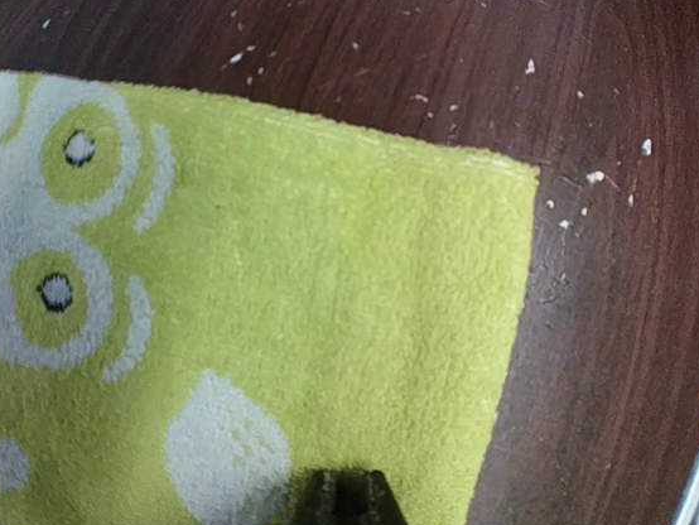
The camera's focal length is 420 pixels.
Report the point-to-point distance between the spot at (139, 212) and the spot at (25, 41).
A) 5 inches
B) 3 inches
B)

What distance separates the spot at (25, 41) from the camera?
A) 2 inches
B) 4 inches
B)

Would you say the spot at (673, 518) is behind the spot at (340, 460), depth-wise, from the camera's view?
A) Yes
B) No
A)

If you measured straight from the spot at (124, 348) to the spot at (673, 518) with a ruler, what would you get?
A) 5 inches
B) 16 inches
C) 11 inches
D) 8 inches
D)

Please tell me the depth of the spot at (139, 212) as seen from the camera.
A) 5 inches
B) 3 inches
C) 2 inches
D) 1 inch
B)

